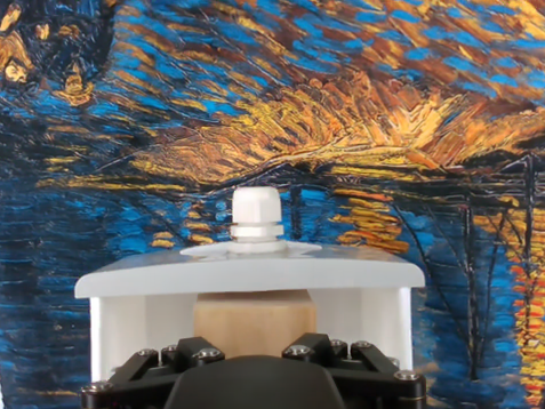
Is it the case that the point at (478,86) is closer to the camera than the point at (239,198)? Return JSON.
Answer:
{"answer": false}
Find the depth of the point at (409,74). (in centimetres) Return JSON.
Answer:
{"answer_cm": 43.5}
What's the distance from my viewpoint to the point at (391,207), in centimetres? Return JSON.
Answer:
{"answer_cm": 43.7}
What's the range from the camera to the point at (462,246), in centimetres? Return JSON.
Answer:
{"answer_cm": 43.9}
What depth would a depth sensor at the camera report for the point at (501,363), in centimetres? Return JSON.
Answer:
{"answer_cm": 44.3}
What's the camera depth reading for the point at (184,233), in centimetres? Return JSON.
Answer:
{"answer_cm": 43.2}
